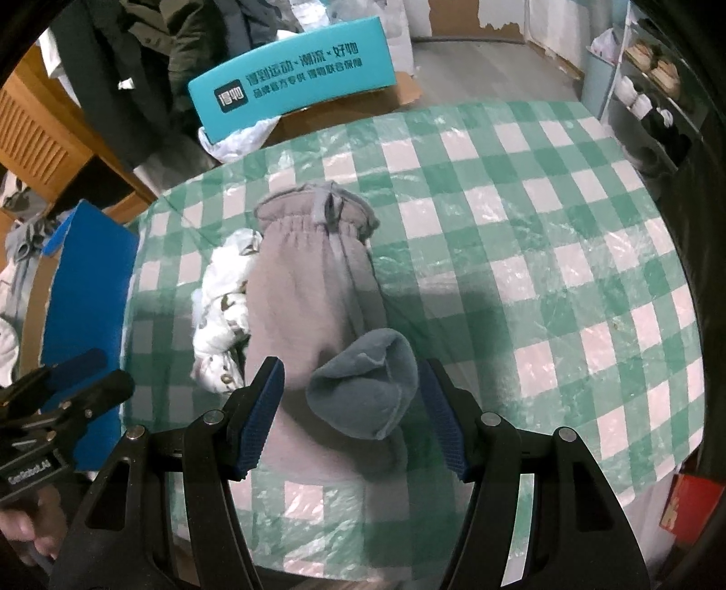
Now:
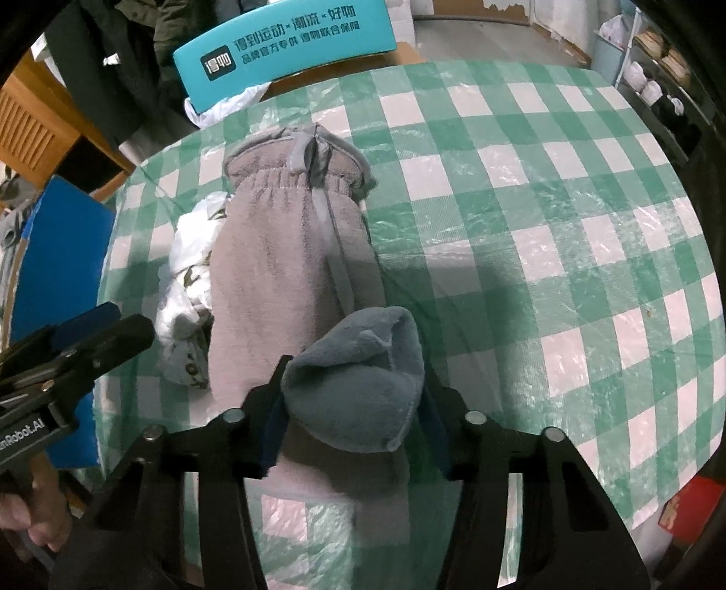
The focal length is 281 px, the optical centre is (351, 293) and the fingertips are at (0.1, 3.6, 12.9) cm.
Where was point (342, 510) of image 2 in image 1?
[353, 492]
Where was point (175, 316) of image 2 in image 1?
[214, 335]
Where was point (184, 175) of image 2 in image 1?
[208, 208]
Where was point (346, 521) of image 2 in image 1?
[357, 501]
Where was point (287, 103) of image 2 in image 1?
[301, 147]
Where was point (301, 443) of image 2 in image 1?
[323, 433]
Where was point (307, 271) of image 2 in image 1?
[327, 299]
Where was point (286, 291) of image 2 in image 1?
[310, 315]
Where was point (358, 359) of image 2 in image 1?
[356, 373]
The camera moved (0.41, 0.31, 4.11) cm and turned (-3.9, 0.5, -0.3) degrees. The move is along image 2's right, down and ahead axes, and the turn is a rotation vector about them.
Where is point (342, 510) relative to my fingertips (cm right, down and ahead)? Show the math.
Match in image 1: (353, 492)
Lens distortion: too large to triangulate
Depth ≈ 11.8 cm
Right of the camera ≈ -0.5 cm
Down from the camera ≈ 11.7 cm
From the fingertips = (right, down, depth) − fingertips = (-0.5, 11.7, 11.8) − (0.1, 3.6, 12.9) = (-0.6, 8.1, -1.1) cm
If I closed now, would that point be between the fingertips? no
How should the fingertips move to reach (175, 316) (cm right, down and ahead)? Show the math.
Match in image 1: (214, 335)
Lens distortion: too large to triangulate
Depth ≈ 14.2 cm
Right of the camera ≈ -10.4 cm
Down from the camera ≈ 1.3 cm
From the fingertips = (right, down, depth) − fingertips = (-10.4, 1.3, 14.2) − (0.1, 3.6, 12.9) = (-10.5, -2.3, 1.3) cm
If I closed now, would that point be between the fingertips? no
